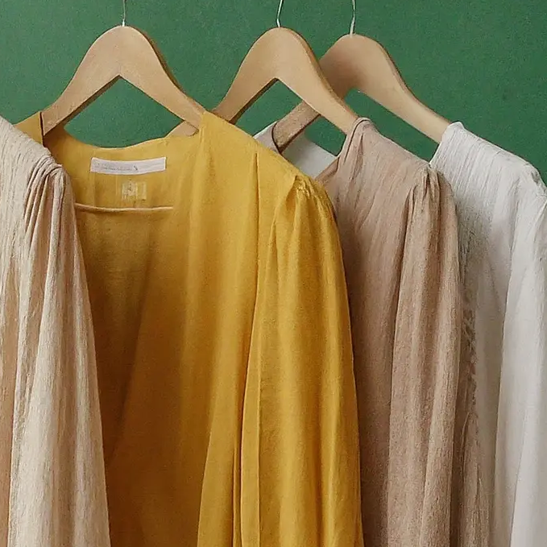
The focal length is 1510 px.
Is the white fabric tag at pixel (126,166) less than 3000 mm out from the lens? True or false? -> true
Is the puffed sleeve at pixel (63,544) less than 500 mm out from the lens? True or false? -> false
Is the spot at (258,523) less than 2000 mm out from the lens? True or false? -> true
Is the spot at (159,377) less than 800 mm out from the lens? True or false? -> false
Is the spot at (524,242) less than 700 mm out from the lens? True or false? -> false
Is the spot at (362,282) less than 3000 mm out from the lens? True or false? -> true
